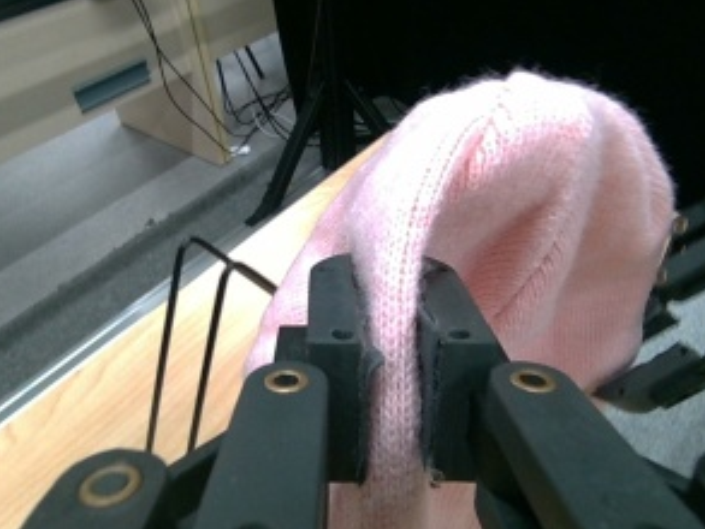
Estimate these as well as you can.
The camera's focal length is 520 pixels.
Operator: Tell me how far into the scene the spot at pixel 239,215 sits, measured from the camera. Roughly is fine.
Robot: The spot at pixel 239,215 lies at roughly 58 inches from the camera.
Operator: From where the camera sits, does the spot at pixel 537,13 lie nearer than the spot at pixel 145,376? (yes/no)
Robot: No
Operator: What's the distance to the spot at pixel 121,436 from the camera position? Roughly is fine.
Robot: In camera coordinates, the spot at pixel 121,436 has a depth of 13 inches.
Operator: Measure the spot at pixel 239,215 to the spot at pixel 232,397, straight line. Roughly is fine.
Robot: The actual distance between the spot at pixel 239,215 and the spot at pixel 232,397 is close to 46 inches.
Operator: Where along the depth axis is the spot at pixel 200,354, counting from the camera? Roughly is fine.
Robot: The distance between the camera and the spot at pixel 200,354 comes out to 15 inches.
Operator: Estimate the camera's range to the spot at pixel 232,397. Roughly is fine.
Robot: The spot at pixel 232,397 sits 14 inches from the camera.
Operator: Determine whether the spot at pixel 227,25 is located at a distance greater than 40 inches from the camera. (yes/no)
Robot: Yes
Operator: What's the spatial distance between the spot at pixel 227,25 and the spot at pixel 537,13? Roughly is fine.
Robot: The distance separating the spot at pixel 227,25 and the spot at pixel 537,13 is roughly 33 inches.
